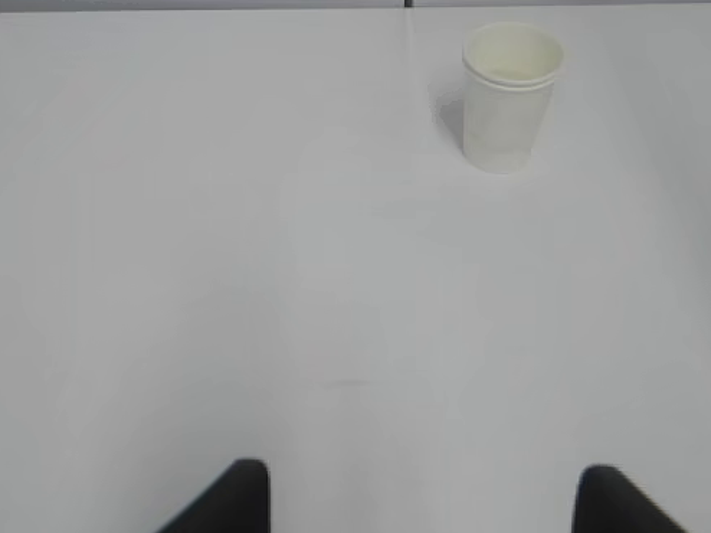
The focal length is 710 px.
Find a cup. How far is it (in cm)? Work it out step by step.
Location: (513, 59)
Edges: (513, 23), (513, 170)
Span in the image = 170 − 23 = 147 px
Physical span ≈ 10.2 cm
Distance from the camera = focal length × physical span / span in the image = 710 × 10.2 / 147 = 49.3 cm
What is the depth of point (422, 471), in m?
0.37
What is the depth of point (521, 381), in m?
0.41
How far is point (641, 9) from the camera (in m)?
0.69
